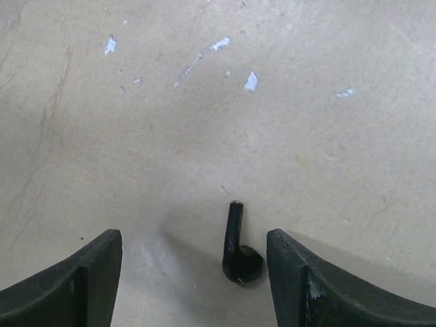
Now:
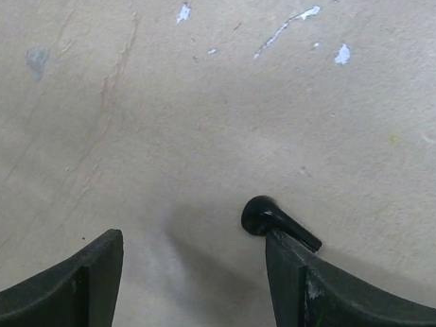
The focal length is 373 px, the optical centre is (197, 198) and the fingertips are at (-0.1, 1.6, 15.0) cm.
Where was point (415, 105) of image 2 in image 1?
[316, 126]
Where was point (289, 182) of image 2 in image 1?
[211, 201]
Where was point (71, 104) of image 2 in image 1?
[14, 133]
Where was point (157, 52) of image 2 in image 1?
[89, 82]
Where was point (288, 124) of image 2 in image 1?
[208, 147]
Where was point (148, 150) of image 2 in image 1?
[86, 175]
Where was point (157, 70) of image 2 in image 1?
[89, 99]
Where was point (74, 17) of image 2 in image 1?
[12, 50]
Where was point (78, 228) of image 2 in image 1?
[26, 250]
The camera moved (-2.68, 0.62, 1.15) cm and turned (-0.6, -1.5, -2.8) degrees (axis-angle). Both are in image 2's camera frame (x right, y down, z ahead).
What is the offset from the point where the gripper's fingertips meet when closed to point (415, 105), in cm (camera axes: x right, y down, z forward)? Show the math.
In image 1: (316, 126)
Lens distortion: small
Corrected for the turn = (316, 126) rotated by (0.6, 1.5, 2.8) degrees = (331, 127)
Disparity in x = 331 − 415 = -84 px
Pixels from centre = 331 − 197 = 134 px
Depth = (focal length × move right − pixels from centre × move ahead) / disparity = (373 × (-2.68) − 134 × 1.15) / (-84) = (-999.64 − 154.1) / (-84) = -1153.74 / (-84) = 13.7 cm
Right of the camera = (x − centre x) × depth / focal length = (415 − 197) × 13.7 / 373 = 8.0 cm
Down from the camera = (y − centre y) × depth / focal length = (105 − 198) × 13.7 / 373 = -3.4 cm
Offset = (right, down, depth) − fingertips = (8.0, -3.4, 13.7) − (-0.1, 1.6, 15.0) = (8.1, -5.0, -1.3) cm
Between the fingers? no
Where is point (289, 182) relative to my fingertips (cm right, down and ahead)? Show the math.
In image 1: (211, 201)
Lens distortion: small
Corrected for the turn = (211, 201) rotated by (0.6, 1.5, 2.8) degrees = (221, 198)
Disparity in x = 221 − 289 = -68 px
Pixels from centre = 221 − 197 = 24 px
Depth = (focal length × move right − pixels from centre × move ahead) / disparity = (373 × (-2.68) − 24 × 1.15) / (-68) = (-999.64 − 27.6) / (-68) = -1027.24 / (-68) = 15.1 cm
Right of the camera = (x − centre x) × depth / focal length = (289 − 197) × 15.1 / 373 = 3.7 cm
Down from the camera = (y − centre y) × depth / focal length = (182 − 198) × 15.1 / 373 = -0.6 cm
Offset = (right, down, depth) − fingertips = (3.7, -0.6, 15.1) − (-0.1, 1.6, 15.0) = (3.8, -2.2, 0.1) cm
Between the fingers? no
